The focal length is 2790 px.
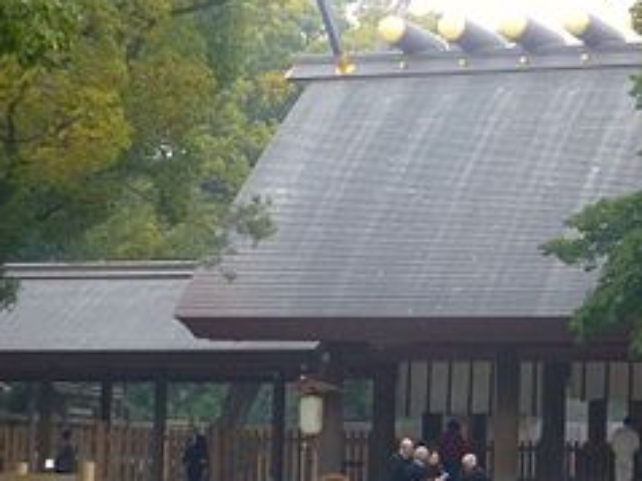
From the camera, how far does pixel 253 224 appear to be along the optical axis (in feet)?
119

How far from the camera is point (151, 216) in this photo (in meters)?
52.2

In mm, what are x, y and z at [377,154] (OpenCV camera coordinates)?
(880, -1341, 43578)

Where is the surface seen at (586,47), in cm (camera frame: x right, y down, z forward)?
(422, -307, 4423)

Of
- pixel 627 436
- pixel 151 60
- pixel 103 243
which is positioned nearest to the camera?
pixel 151 60

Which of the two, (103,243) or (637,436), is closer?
(637,436)

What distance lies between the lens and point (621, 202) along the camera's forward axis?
115ft

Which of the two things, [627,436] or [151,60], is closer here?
[151,60]

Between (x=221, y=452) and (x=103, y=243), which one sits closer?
(x=221, y=452)

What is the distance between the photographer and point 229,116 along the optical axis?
5124 centimetres

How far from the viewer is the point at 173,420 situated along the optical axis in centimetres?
5556

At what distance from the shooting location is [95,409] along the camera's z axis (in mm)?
51748

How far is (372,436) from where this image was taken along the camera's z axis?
134 ft

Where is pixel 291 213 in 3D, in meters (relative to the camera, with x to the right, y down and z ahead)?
(-0.45, -0.41, 42.25)

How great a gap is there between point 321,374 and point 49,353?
5.65 m

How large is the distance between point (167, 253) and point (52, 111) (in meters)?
22.5

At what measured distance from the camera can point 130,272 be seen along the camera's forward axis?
46327 millimetres

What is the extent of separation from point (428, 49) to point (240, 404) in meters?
7.14

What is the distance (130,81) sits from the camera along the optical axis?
30.2m

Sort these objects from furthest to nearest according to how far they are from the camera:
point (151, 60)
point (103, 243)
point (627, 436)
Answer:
point (103, 243)
point (627, 436)
point (151, 60)

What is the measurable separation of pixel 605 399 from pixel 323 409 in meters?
4.16

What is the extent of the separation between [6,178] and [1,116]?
4.41 feet

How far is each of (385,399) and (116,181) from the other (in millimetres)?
9274
